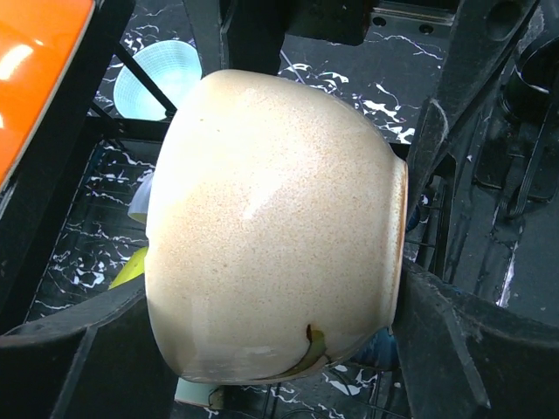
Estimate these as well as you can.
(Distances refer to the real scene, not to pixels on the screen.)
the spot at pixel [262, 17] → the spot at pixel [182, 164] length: 9 cm.
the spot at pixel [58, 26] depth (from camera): 16 cm.
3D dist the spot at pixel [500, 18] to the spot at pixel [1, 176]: 19 cm.
